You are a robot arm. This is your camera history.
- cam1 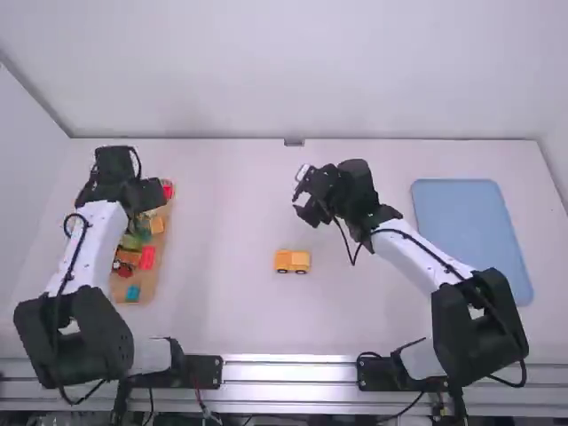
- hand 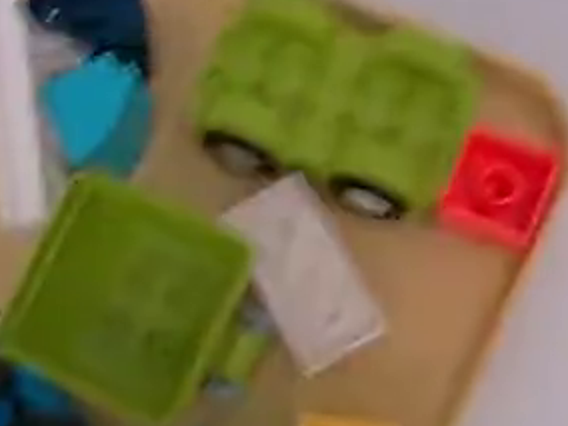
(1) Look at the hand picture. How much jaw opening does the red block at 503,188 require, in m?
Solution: 0.033 m
